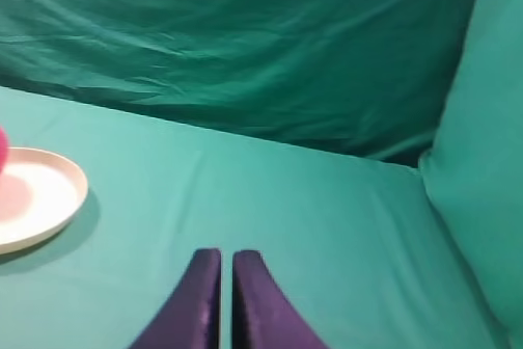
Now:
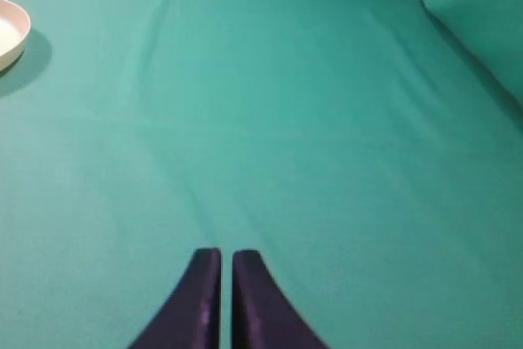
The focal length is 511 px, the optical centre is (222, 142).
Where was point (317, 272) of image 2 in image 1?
out of view
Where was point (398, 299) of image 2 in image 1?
out of view
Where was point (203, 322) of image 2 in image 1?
on the gripper
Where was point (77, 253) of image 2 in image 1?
out of view
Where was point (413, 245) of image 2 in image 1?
out of view
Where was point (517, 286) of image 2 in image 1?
out of view
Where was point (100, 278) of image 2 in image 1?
out of view
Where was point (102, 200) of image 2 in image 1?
out of view
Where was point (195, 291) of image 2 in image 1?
on the gripper
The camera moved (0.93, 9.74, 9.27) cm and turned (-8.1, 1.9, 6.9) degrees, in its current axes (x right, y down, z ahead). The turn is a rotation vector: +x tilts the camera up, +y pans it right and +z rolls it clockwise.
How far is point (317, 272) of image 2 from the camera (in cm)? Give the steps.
Same point in image 1: out of view, so can't triangulate
Depth ~ 29.2 cm
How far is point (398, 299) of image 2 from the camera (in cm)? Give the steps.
Same point in image 1: out of view, so can't triangulate
Depth ~ 28.1 cm
